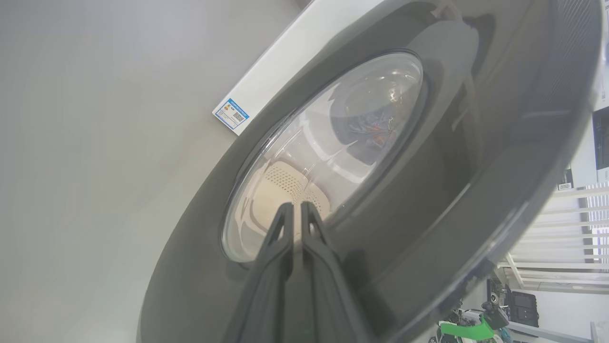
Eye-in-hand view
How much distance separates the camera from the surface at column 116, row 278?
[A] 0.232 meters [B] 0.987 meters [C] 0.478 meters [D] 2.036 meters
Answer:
[C] 0.478 meters
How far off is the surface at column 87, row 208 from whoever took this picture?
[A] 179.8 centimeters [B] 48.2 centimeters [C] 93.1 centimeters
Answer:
[B] 48.2 centimeters
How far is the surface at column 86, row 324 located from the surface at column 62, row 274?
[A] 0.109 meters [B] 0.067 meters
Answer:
[A] 0.109 meters
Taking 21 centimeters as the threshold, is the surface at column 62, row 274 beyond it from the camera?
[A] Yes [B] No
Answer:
[A] Yes
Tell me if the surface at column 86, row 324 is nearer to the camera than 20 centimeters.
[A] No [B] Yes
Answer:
[A] No
